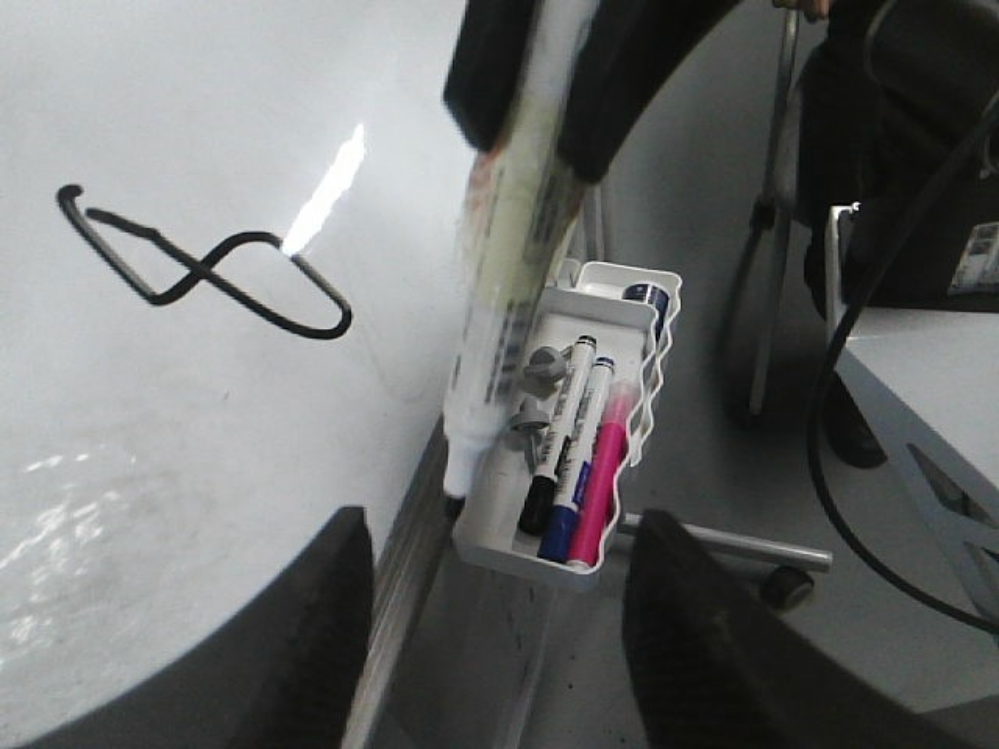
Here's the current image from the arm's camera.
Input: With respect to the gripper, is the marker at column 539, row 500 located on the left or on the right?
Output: right
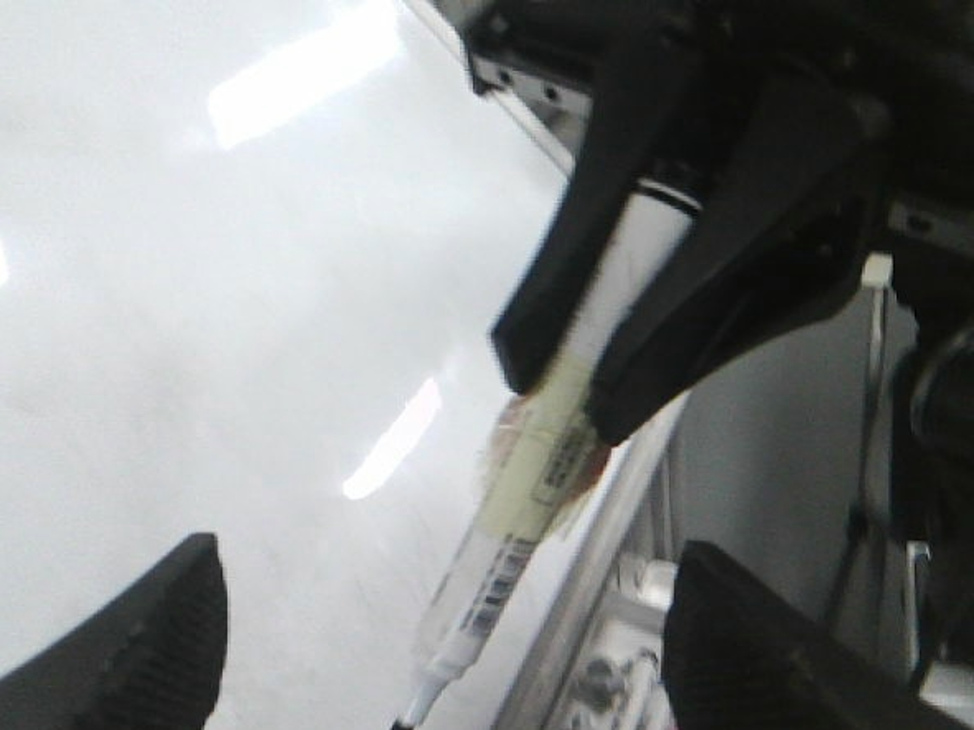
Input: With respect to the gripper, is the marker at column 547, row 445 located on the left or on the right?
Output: right
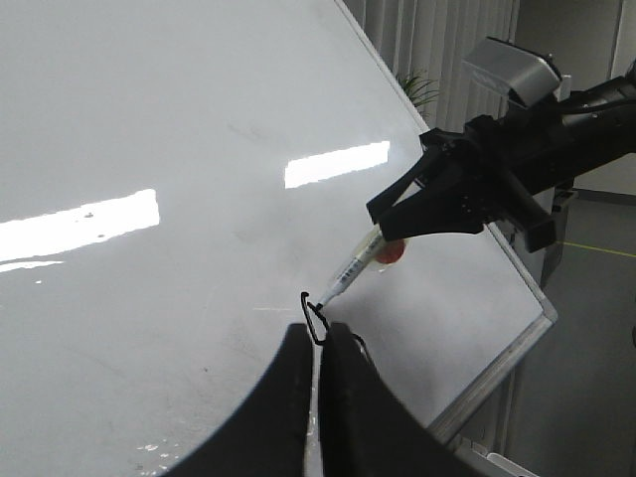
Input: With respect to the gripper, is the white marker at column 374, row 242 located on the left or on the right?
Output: right
